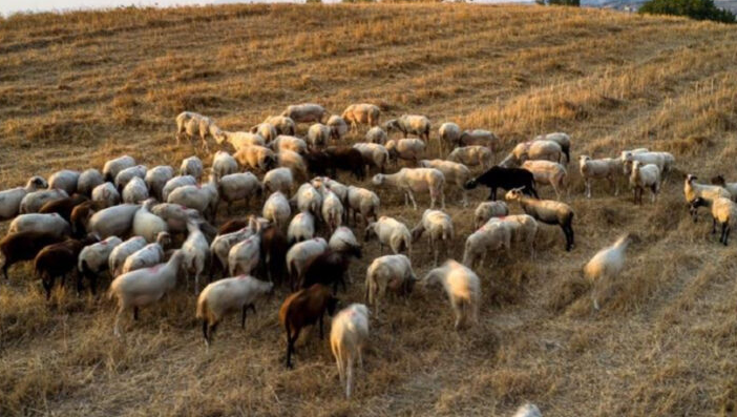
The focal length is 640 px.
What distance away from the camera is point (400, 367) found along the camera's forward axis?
732 cm

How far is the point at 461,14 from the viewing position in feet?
110

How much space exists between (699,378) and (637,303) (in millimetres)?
1542

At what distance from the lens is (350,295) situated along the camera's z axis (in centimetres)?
893

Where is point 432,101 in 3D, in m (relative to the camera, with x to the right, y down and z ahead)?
(1.96, -3.31, 19.87)

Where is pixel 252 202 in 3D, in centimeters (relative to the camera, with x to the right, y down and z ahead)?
(-218, -12, 1212)

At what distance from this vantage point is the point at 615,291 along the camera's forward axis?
8.82 metres

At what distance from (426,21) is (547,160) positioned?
788 inches

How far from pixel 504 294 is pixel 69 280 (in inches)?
242

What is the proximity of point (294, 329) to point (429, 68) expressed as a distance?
18338 mm

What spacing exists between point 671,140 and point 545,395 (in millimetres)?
10599

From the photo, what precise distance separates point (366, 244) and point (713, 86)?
15921 mm

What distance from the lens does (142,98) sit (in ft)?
63.6

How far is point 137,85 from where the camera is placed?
2046 centimetres

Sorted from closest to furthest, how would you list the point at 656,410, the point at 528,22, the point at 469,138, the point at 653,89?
the point at 656,410
the point at 469,138
the point at 653,89
the point at 528,22

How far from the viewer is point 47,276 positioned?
873 centimetres

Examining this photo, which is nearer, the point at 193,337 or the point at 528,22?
the point at 193,337

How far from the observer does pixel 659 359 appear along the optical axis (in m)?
7.46

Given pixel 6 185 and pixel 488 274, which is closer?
pixel 488 274

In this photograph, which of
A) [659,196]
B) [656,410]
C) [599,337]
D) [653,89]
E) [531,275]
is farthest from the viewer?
[653,89]

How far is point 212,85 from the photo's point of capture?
20.9 m

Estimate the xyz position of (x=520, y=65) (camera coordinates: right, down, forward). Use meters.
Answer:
(5.73, -5.40, 24.29)

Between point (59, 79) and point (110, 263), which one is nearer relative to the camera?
point (110, 263)
